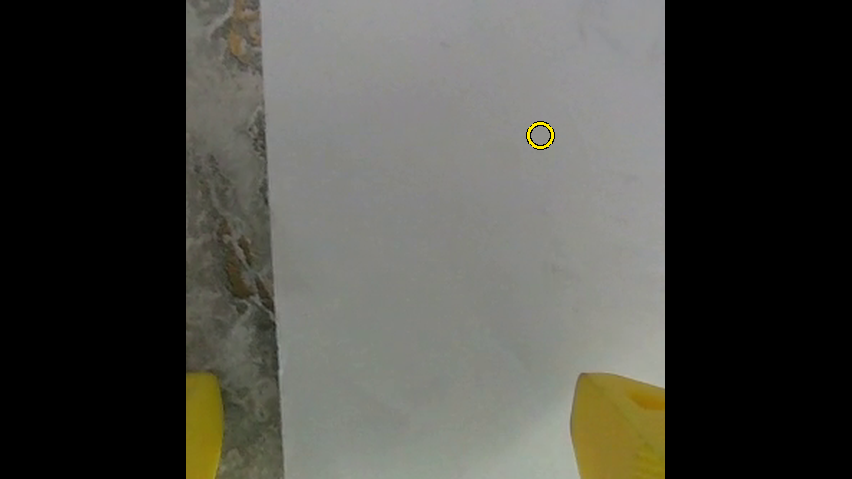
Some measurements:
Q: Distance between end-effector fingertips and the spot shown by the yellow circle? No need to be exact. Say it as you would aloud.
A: fifty-four millimetres
